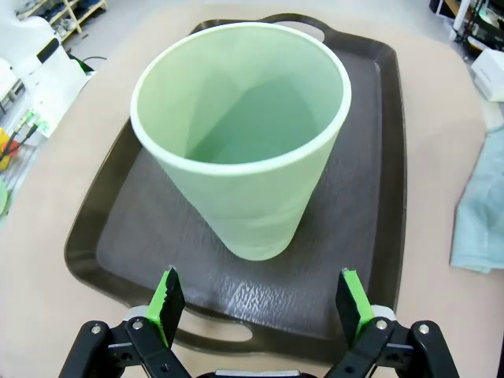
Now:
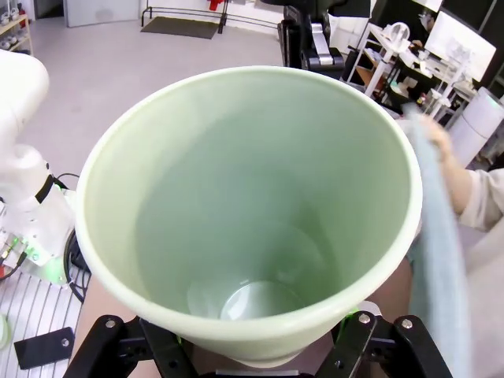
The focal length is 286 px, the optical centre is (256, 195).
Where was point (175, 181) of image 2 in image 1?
out of view
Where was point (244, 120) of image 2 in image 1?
out of view
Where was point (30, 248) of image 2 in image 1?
[41, 121]
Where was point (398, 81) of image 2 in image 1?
[487, 10]
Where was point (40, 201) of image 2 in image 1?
[42, 62]
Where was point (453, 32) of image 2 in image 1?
out of view
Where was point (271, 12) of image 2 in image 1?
out of view
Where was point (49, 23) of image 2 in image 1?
out of view
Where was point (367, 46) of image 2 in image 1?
out of view
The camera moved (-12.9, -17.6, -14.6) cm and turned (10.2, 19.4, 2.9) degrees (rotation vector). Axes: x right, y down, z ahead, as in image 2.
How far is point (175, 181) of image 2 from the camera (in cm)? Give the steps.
In image 1: out of view, so can't triangulate
Depth by eye ≈ 12.4 cm
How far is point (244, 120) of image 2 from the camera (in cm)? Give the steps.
In image 1: out of view, so can't triangulate
Depth by eye ≈ 12.3 cm
